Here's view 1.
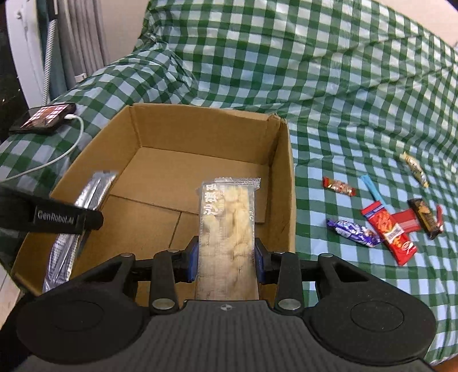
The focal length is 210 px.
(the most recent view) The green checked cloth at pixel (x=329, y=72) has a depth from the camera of 45.9 centimetres.
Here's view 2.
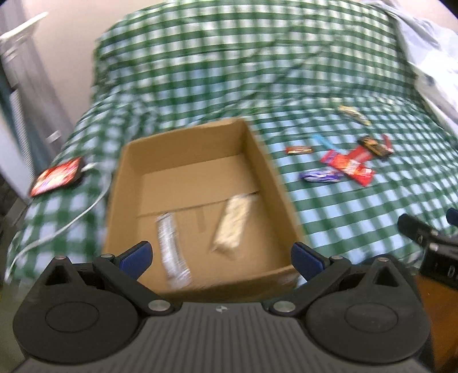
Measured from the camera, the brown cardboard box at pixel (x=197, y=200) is 43.9 centimetres away.
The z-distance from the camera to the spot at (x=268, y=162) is 35.2 centimetres.
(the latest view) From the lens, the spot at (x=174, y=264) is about 34.2 centimetres away.
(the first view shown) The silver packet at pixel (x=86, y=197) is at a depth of 18.4 centimetres.
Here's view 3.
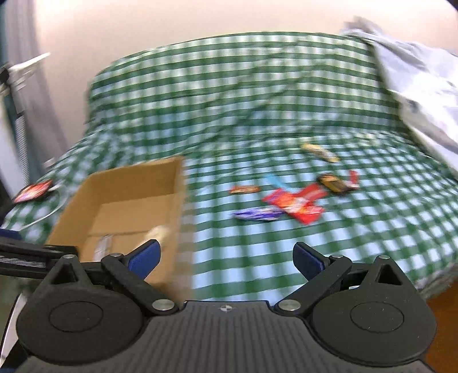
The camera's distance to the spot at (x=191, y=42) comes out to 64.1 centimetres.
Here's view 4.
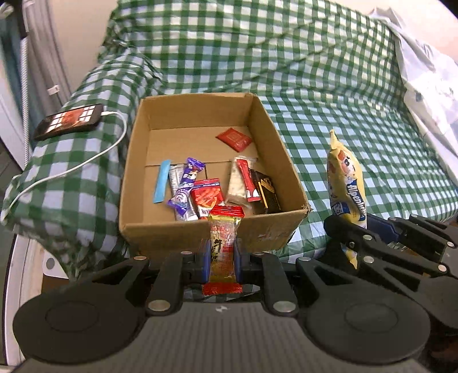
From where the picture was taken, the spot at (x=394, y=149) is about 60.9 centimetres away.
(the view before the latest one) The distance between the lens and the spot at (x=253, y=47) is 64.4 centimetres.
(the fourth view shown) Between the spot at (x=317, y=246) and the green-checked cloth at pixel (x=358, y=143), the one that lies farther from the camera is the green-checked cloth at pixel (x=358, y=143).
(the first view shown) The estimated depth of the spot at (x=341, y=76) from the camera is 45.0 centimetres.
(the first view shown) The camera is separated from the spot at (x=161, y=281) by 6.9 centimetres.
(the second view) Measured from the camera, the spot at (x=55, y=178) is 32.7 centimetres away.
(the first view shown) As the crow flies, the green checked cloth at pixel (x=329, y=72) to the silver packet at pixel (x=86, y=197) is 59.6 centimetres.
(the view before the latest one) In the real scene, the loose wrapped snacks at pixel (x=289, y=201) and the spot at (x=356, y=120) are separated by 53.6 centimetres, point to point.
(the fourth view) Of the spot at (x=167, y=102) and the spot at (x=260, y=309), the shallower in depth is the spot at (x=260, y=309).
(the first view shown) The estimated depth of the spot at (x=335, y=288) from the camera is 6.1 centimetres.
